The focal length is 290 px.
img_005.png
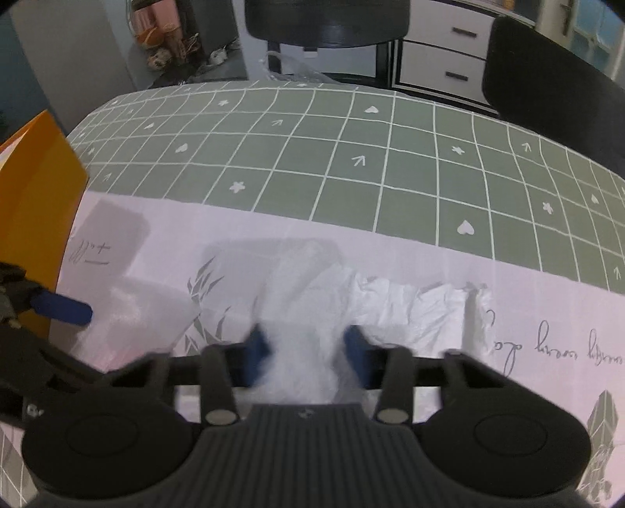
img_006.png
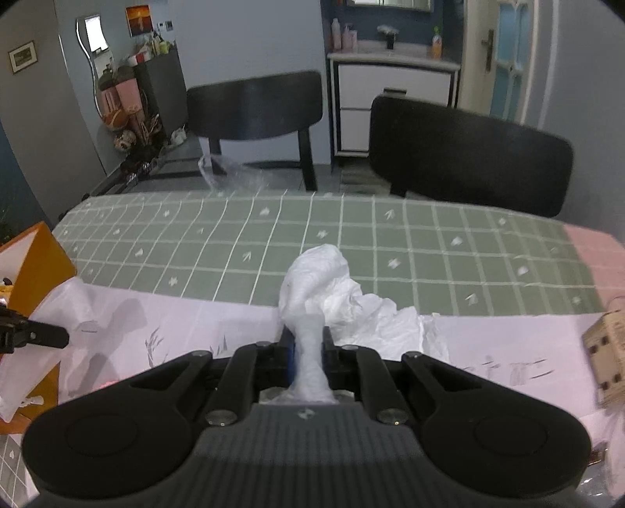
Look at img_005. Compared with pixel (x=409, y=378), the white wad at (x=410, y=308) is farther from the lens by 0.100m.
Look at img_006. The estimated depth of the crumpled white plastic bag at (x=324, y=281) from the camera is 0.157m.
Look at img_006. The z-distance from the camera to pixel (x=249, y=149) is 1.878m.
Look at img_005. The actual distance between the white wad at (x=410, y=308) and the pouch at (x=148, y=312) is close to 0.179m.
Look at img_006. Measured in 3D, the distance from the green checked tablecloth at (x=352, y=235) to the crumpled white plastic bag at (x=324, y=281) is 0.246m.
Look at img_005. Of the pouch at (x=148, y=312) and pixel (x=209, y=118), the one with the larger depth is pixel (x=209, y=118).
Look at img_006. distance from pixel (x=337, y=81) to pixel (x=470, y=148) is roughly 1.399m
